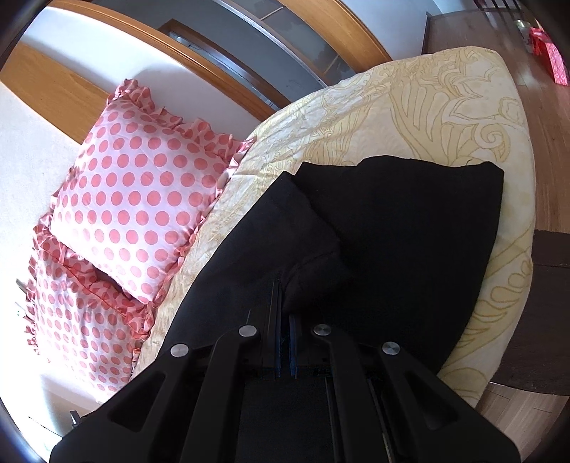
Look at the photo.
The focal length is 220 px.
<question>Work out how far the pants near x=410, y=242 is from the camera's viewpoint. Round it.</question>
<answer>About 4 in.</answer>
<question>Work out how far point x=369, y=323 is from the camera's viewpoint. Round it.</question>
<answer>About 4 in.</answer>
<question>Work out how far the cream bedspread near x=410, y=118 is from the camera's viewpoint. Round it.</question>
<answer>About 5 in.</answer>
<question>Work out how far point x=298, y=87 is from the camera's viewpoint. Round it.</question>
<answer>About 79 in.</answer>
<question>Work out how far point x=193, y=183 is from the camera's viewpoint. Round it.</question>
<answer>About 15 in.</answer>
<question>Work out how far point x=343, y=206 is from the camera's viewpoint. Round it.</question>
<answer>About 5 in.</answer>
